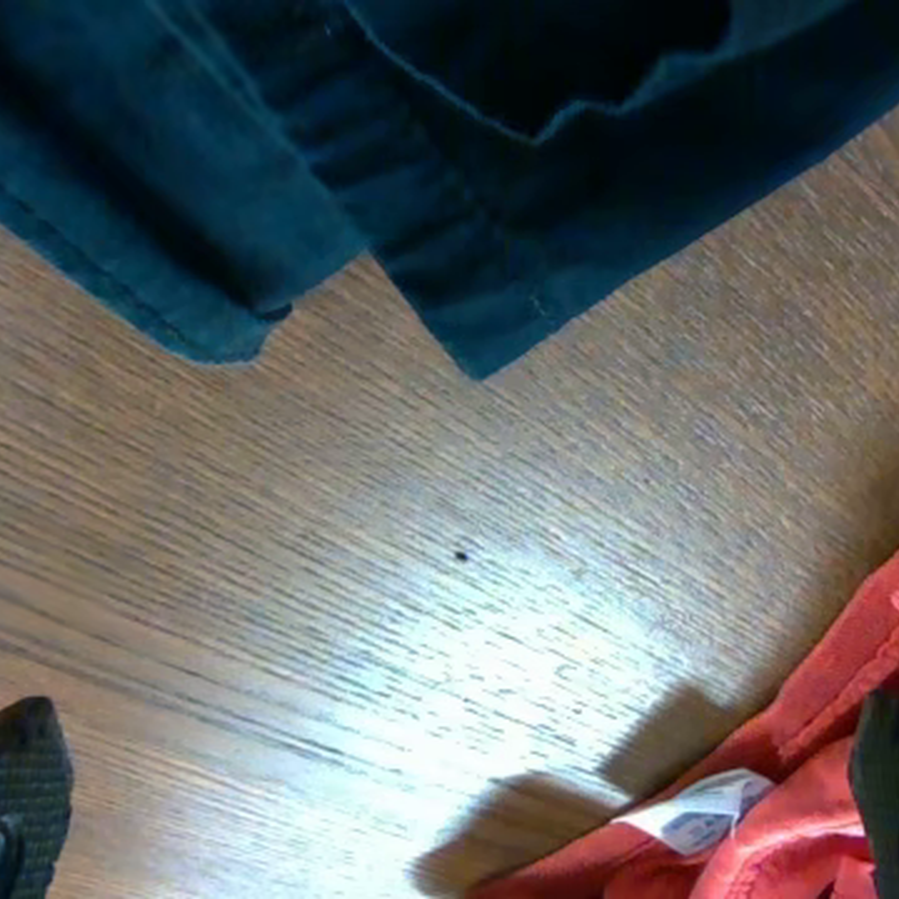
Vertical direction of the small white label from the dark navy garment @ column 211, row 146 in the frame: down
the depth move for the small white label to reach the dark navy garment @ column 211, row 146, relative to the camera, is closer
To be horizontally centred in the photo, the dark navy garment @ column 211, row 146 would need to move right.
If the dark navy garment @ column 211, row 146 were picked up and set down at the small white label, it would have traveled across the image to the right.
